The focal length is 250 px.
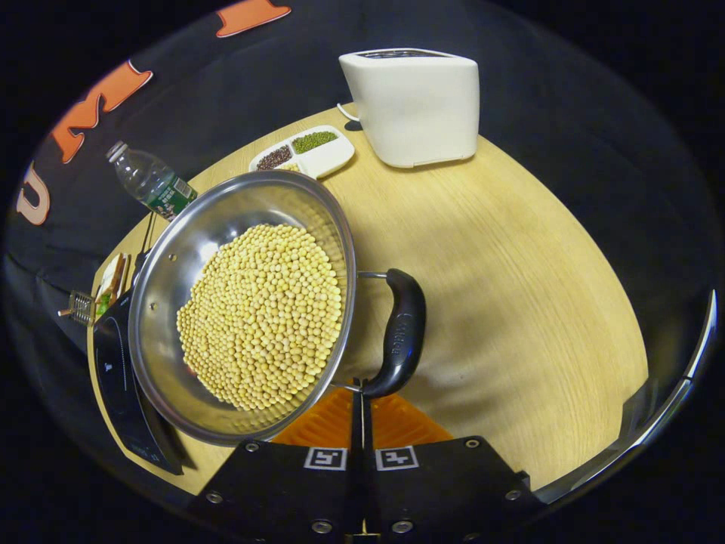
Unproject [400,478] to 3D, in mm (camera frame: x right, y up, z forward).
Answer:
(11, -62, 43)

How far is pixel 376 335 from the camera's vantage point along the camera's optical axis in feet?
0.590

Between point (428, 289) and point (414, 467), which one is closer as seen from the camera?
point (414, 467)

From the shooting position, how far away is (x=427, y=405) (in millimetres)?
150

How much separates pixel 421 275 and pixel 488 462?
0.162m

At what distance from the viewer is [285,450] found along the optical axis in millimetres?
56

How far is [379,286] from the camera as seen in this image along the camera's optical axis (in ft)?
0.645

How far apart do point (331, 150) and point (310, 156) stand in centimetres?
2.7

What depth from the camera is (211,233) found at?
0.239 m

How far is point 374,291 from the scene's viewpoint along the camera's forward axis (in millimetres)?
196

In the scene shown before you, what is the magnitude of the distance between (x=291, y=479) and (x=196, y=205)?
278 millimetres

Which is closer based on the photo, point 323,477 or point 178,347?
point 323,477

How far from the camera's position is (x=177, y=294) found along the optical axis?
0.753 ft

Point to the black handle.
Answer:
[402, 337]

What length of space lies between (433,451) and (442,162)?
0.288m

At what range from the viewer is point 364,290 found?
19.8 centimetres

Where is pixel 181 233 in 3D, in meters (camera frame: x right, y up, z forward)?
(-0.199, 0.055, 0.221)
